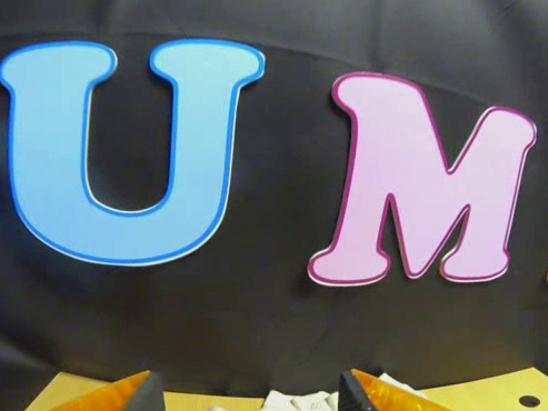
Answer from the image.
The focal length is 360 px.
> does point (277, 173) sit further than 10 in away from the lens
Yes.
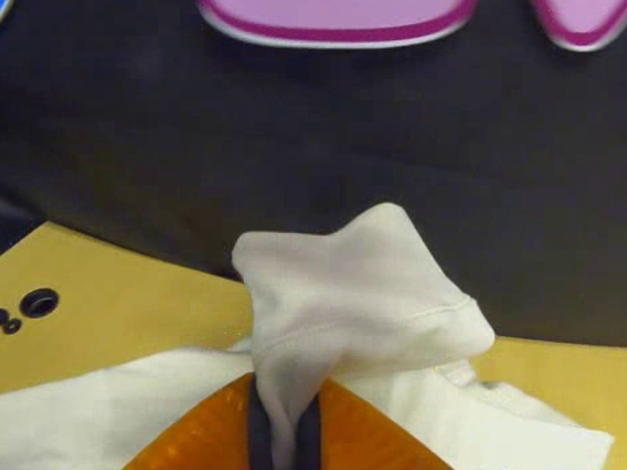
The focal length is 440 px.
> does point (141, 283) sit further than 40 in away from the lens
No.
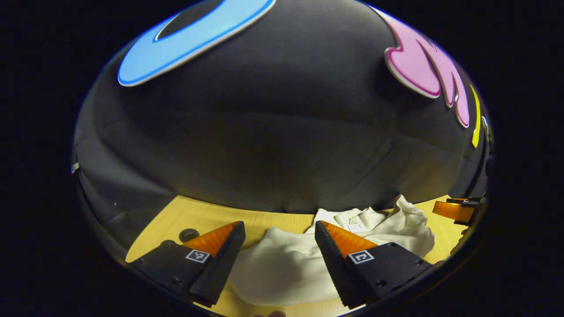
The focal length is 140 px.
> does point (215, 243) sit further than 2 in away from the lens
Yes.
